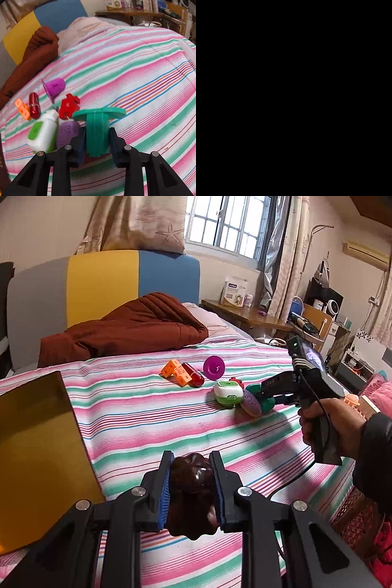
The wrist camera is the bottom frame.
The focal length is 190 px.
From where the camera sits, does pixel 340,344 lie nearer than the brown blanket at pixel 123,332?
nope

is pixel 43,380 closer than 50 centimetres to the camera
yep

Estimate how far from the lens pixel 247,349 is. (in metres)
0.62 metres

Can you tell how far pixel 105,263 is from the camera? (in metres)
0.69 metres

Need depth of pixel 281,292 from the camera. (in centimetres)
140 centimetres

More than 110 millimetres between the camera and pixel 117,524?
nope

